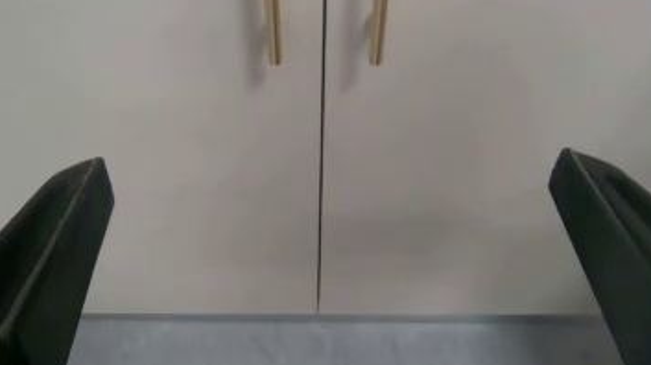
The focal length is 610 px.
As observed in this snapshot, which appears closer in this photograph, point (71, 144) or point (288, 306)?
point (71, 144)

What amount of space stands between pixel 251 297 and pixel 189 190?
0.212 m

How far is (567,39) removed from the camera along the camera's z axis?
1.601 ft

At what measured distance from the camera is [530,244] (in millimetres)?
700

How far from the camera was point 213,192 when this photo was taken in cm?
60.1

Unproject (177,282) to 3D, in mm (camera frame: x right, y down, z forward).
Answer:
(-181, 122, 716)

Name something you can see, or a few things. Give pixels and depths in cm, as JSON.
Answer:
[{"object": "cabinet doors", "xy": [310, 102], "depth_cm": 52.0}]

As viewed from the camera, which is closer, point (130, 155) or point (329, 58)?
point (329, 58)

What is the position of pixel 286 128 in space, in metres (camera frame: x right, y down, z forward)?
(-0.037, -0.049, 0.540)

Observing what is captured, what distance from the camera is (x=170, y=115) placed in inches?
20.44

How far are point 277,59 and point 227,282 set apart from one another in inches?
13.79

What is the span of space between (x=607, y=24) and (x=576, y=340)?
1.877 feet

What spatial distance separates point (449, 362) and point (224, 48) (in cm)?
59.6

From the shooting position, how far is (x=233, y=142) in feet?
1.803

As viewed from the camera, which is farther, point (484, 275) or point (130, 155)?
point (484, 275)

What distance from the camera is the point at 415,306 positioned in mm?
793

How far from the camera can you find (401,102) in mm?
527

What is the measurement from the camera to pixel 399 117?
0.540m
